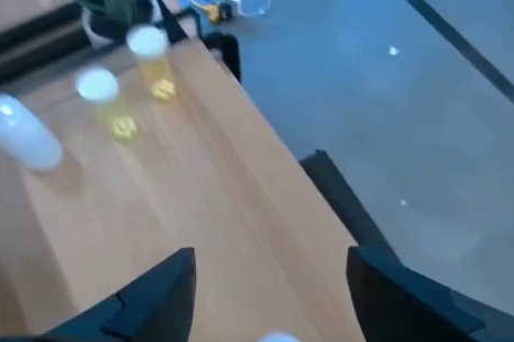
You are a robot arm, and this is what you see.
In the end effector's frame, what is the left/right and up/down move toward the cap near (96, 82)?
left by 113 mm, up by 45 mm
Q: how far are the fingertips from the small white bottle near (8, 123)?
230 mm
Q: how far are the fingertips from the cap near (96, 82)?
205 mm
